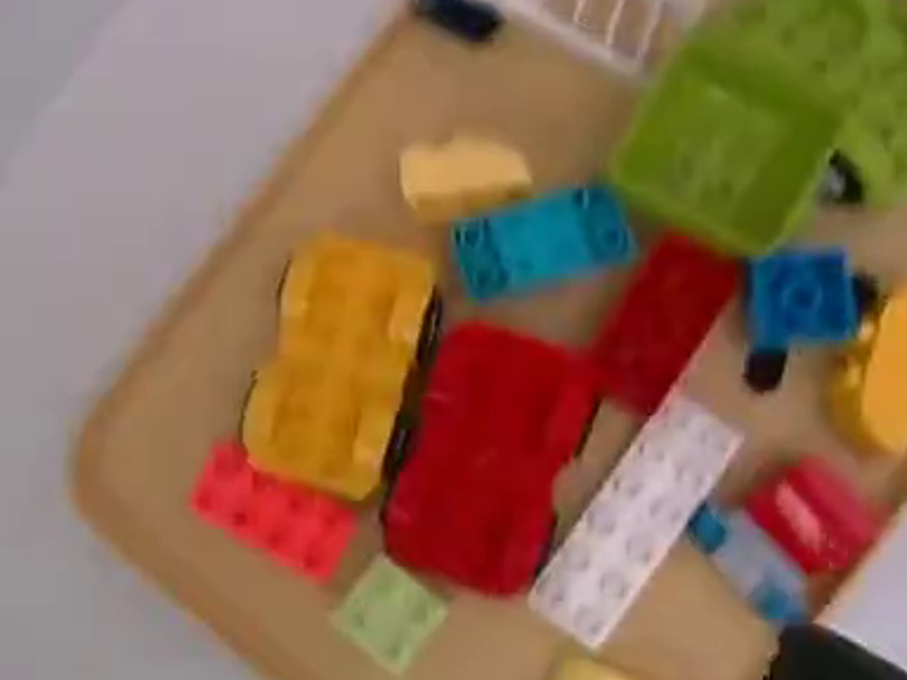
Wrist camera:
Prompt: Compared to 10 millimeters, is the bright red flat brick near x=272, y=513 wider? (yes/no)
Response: Yes.

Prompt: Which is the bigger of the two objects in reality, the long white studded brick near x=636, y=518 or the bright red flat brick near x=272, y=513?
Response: The long white studded brick.

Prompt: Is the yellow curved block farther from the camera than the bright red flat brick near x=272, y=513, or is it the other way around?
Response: The bright red flat brick.

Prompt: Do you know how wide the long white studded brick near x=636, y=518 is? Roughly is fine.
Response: Approximately 34 millimeters.

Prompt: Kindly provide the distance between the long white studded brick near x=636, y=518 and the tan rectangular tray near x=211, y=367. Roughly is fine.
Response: Approximately 179 millimeters.

